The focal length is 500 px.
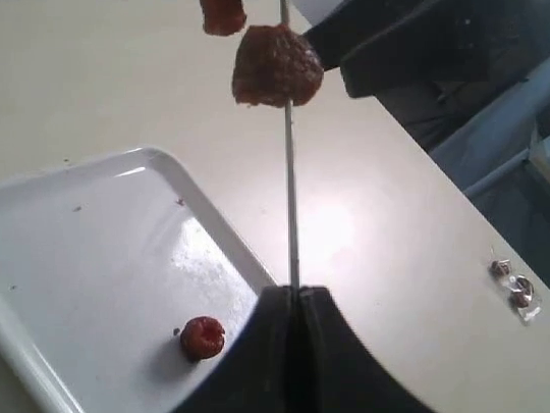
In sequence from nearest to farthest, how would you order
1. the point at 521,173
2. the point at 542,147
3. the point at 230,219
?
1. the point at 230,219
2. the point at 542,147
3. the point at 521,173

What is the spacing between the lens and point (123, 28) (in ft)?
1.622

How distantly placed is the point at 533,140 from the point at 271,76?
6.113ft

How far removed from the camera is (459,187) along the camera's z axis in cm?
203.5

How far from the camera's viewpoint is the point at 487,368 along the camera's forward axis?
561 millimetres

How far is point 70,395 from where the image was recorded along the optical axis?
265 mm

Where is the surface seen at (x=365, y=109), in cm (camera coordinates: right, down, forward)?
(14.5, -15.6, 79.7)

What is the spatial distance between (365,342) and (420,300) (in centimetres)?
13.4

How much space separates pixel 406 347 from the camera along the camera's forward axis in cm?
48.5

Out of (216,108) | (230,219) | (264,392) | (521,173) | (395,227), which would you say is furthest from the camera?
(521,173)

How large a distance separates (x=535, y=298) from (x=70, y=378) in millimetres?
710

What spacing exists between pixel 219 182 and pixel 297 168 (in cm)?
12.8

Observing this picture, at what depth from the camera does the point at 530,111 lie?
1.966m

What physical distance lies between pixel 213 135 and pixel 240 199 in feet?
0.247

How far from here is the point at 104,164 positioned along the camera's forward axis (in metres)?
0.364

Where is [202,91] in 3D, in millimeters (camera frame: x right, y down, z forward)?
(-75, -119, 518)

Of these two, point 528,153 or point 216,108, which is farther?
point 528,153

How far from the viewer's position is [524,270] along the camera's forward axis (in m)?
0.815

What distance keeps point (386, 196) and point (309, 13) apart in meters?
0.540

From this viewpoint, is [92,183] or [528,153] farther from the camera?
[528,153]

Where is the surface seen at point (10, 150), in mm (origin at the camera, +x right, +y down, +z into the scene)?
(-169, -36, 329)

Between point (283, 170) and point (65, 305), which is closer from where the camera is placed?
point (65, 305)

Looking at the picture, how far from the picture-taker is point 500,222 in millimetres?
1892
